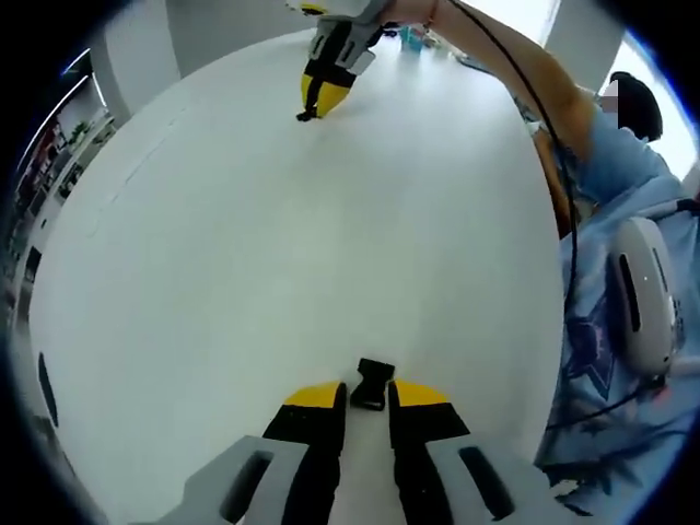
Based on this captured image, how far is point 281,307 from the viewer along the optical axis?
0.140m

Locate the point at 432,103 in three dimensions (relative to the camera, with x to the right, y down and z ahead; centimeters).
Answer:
(10.9, -25.8, 26.8)

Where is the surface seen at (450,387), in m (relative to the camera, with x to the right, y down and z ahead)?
(0.056, 0.071, 0.124)

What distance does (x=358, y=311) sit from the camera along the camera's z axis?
141 mm

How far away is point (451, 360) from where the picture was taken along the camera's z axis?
131 millimetres

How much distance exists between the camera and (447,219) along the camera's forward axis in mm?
174

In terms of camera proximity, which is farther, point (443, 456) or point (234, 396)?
point (234, 396)

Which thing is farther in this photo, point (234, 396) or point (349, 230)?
point (349, 230)

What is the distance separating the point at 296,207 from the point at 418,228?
0.312 ft

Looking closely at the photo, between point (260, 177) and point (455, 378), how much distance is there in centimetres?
22.3

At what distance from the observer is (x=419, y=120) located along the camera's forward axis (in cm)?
23.8

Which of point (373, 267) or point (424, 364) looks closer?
point (424, 364)

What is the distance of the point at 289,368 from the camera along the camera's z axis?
0.411ft

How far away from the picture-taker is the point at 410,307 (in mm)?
144

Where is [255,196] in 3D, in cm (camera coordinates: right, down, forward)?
(-9.0, -6.6, 17.6)

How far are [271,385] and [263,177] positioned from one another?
171mm

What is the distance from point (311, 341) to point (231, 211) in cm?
12.8

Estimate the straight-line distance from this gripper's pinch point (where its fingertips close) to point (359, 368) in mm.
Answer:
3

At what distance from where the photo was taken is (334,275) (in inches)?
5.92

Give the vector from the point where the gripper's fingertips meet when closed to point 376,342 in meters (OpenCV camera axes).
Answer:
(0.012, -0.009, 0.010)

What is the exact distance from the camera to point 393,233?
0.165 meters

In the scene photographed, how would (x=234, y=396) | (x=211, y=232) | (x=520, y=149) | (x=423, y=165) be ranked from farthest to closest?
(x=520, y=149) > (x=423, y=165) > (x=211, y=232) > (x=234, y=396)

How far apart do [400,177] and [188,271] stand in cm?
19.5

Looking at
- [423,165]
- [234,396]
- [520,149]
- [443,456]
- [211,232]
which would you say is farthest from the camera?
[520,149]

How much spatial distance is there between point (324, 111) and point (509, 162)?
23.2 centimetres

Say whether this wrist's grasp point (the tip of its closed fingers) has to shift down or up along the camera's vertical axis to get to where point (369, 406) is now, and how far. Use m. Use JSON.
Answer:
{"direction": "down", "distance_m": 0.023}

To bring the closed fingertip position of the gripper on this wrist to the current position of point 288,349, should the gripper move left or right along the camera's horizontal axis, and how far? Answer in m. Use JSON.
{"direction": "left", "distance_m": 0.041}
